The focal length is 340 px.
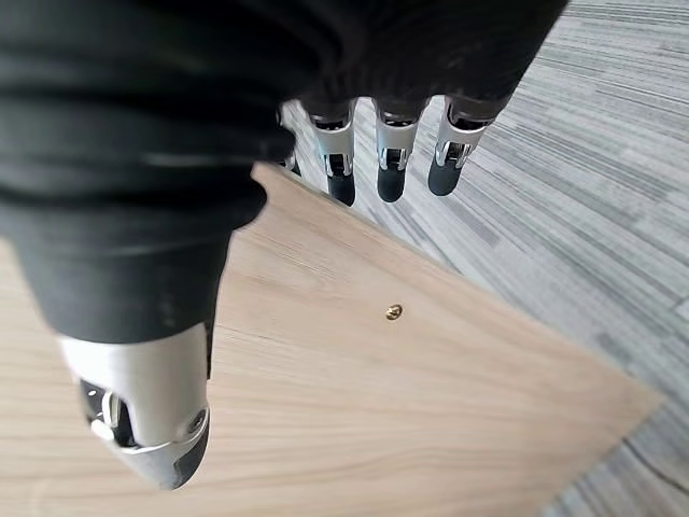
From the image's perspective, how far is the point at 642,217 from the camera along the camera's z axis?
646 mm

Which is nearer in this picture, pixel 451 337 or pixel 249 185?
pixel 249 185

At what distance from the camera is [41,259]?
51 mm

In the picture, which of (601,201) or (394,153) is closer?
(394,153)

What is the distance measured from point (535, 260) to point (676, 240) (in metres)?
0.231

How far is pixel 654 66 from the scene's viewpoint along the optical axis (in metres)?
0.671

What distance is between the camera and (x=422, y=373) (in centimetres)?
23.8

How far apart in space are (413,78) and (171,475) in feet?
0.368

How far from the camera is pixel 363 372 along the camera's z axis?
21.3 cm

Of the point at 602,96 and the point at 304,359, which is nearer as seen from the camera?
the point at 304,359

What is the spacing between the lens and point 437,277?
0.649ft

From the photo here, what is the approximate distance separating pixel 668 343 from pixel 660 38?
0.616 m

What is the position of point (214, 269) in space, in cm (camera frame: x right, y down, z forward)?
(-2.1, -0.1, 6.5)

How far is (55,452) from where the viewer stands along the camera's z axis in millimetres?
175

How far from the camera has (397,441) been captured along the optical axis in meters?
0.275

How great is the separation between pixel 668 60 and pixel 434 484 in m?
0.903

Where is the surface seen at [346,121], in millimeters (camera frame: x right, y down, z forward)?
(7, -56, 126)

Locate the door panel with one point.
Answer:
(377, 377)
